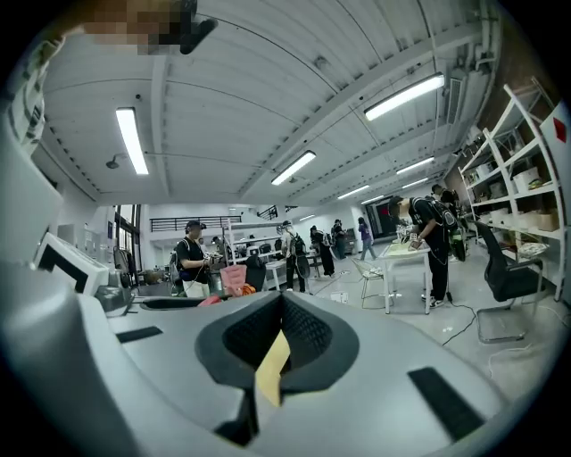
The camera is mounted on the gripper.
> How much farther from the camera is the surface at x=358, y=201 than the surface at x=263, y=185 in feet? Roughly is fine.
roughly 3 ft
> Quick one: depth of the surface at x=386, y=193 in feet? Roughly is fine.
roughly 14 ft
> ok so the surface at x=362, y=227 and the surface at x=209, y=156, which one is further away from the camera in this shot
the surface at x=362, y=227
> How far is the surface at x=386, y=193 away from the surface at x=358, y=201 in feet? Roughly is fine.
roughly 4 ft
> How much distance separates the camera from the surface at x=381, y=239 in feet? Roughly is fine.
roughly 15 ft
